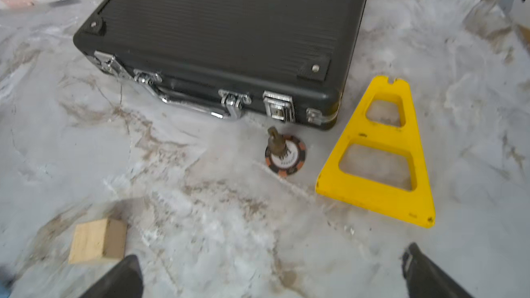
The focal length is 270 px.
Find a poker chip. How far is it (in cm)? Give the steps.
Pixel: (285, 165)
Edge pixels: (269, 168), (303, 143)
Apparent size = sqrt((303 - 269)^2 + (168 - 143)^2) = 42 px
Real size: about 4.0 cm
Depth = focal length * real size / apparent size = 270 * 4.0 / 42 = 25.7 cm
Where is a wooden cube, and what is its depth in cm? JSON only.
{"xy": [100, 237], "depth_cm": 22.6}
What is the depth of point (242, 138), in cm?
28.4
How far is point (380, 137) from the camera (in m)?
0.247
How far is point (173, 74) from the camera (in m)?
0.277
